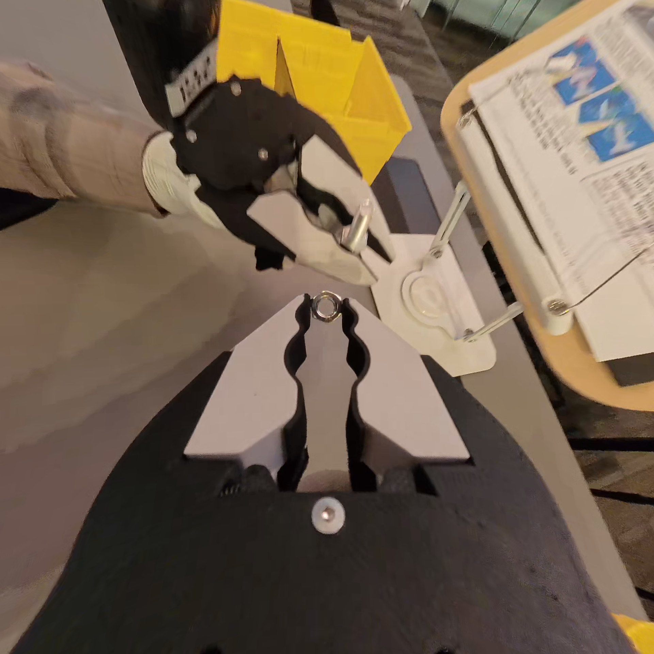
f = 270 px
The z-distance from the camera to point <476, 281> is 0.443 meters.
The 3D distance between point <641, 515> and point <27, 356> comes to 2.880 meters.
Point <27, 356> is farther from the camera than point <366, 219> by 0.092 meters.
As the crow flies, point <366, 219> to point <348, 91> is 0.493 meters.
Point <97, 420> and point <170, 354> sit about 0.077 meters from each other.
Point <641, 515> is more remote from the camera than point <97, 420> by 1.457 meters.
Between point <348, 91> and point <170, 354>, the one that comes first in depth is point <170, 354>.
